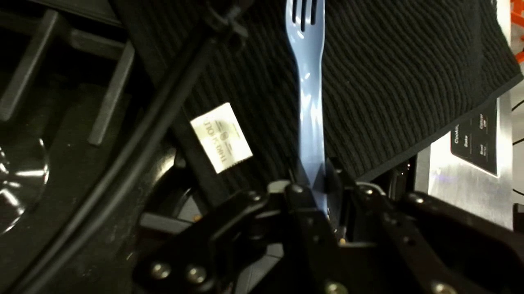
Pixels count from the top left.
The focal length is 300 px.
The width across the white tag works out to 28mm.
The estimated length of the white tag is 39mm.
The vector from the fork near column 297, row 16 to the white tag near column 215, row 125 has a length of 87mm.
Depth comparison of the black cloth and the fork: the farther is the black cloth.
